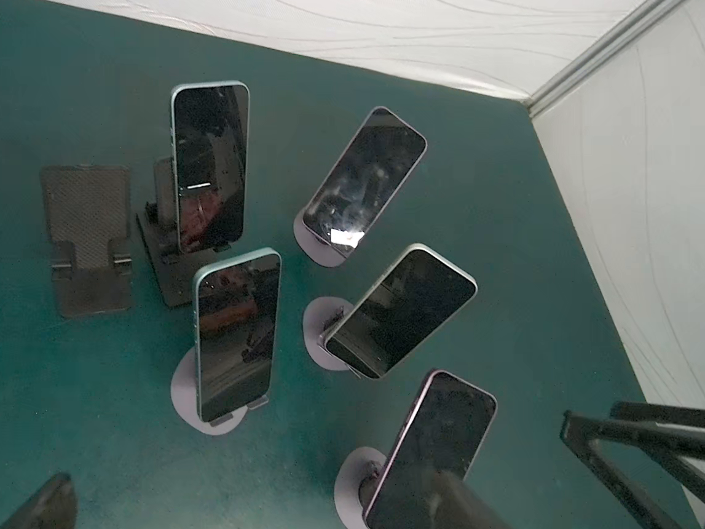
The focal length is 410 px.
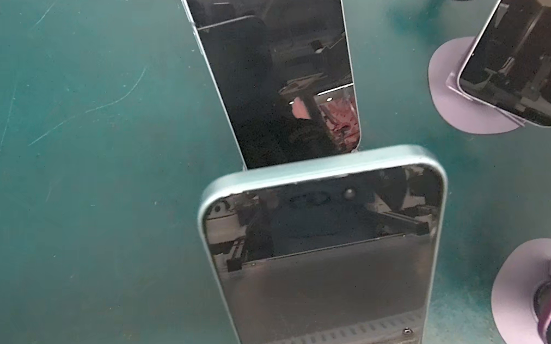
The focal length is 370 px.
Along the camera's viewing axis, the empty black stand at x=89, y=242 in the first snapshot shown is 31.6 cm out.
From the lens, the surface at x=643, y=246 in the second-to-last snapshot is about 79.9 cm away.
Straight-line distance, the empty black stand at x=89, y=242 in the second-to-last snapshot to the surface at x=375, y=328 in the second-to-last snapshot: 27.8 cm.
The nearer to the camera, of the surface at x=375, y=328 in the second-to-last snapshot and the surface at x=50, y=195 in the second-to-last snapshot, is the surface at x=50, y=195 in the second-to-last snapshot.
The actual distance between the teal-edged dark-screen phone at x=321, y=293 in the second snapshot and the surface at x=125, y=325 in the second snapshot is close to 18.8 cm.
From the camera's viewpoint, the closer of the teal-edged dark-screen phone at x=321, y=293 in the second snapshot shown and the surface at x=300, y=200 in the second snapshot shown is the surface at x=300, y=200 in the second snapshot shown.
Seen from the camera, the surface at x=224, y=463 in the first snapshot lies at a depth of 38.2 cm.
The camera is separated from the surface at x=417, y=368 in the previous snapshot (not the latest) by 54.6 cm.
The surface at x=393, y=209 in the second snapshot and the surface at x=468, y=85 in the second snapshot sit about 17.5 cm from each other.
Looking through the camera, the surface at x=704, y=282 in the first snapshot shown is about 73.9 cm away.
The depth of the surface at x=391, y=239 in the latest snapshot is 11.0 cm.
